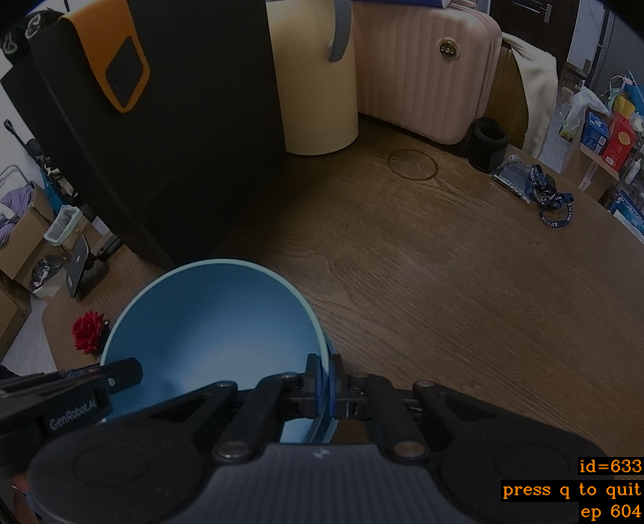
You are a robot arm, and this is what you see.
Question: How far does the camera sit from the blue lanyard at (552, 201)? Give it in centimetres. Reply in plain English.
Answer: The blue lanyard at (552, 201) has a depth from the camera of 34.5 centimeters.

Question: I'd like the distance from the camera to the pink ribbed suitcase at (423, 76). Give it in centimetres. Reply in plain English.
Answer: The range from the camera to the pink ribbed suitcase at (423, 76) is 33.2 centimeters.

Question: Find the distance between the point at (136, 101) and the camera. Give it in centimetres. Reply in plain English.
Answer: Along the camera's viewing axis, the point at (136, 101) is 17.1 centimeters out.

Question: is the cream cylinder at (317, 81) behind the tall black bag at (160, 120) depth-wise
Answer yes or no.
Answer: Yes

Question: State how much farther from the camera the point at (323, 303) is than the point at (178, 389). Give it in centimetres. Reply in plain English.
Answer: The difference in camera distance, the point at (323, 303) minus the point at (178, 389), is 13.4 centimeters.

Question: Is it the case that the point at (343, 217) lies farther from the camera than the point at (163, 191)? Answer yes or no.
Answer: Yes

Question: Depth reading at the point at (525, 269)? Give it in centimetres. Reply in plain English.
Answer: In this image, the depth of the point at (525, 269) is roughly 31.7 centimeters.

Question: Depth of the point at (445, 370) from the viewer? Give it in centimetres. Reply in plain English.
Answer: From where the picture was taken, the point at (445, 370) is about 27.6 centimeters away.

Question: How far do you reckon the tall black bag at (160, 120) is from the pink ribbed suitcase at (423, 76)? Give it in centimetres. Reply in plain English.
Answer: Measured point to point, the tall black bag at (160, 120) and the pink ribbed suitcase at (423, 76) are 35.4 centimeters apart.

